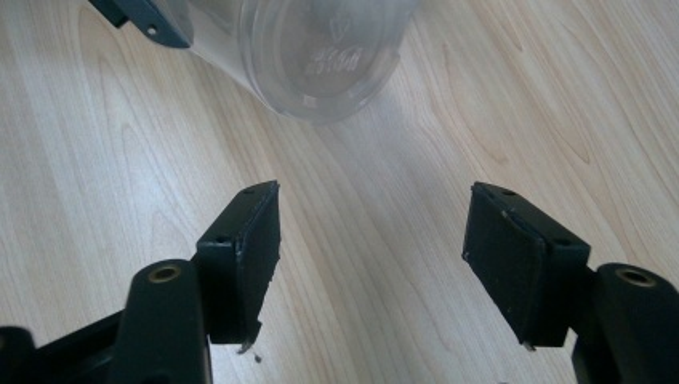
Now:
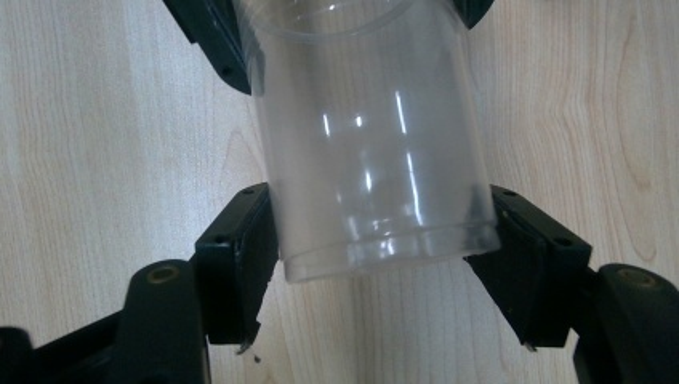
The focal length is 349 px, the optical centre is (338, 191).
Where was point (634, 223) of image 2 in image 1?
hidden
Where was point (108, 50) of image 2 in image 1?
[34, 177]
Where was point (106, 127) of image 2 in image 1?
[42, 239]
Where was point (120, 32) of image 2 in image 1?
[43, 161]
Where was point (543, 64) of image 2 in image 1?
[391, 94]
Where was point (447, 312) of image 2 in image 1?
[380, 313]
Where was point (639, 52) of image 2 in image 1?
[458, 67]
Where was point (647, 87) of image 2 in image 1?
[475, 89]
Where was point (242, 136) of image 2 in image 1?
[163, 214]
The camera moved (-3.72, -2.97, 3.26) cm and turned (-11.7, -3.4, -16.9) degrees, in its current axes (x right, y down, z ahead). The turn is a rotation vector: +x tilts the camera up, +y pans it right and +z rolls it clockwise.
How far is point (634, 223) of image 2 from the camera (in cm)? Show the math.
Match in image 1: hidden, so can't triangulate
Depth by eye: about 19.9 cm
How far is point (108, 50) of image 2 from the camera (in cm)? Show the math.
Match in image 1: (34, 177)
Lens distortion: small
Without the rotation = (34, 177) rotated by (11.7, 3.4, 16.9) degrees = (81, 21)
Shift in y = 21 - 50 = -29 px
Pixels from centre = 21 - 191 = -170 px
Depth = (focal length * move down - pixels from centre * move ahead) / shift = (349 * (-2.97) - (-170) * 3.26) / (-29) = (-1036.53 - (-554.2)) / (-29) = -482.33 / (-29) = 16.6 cm
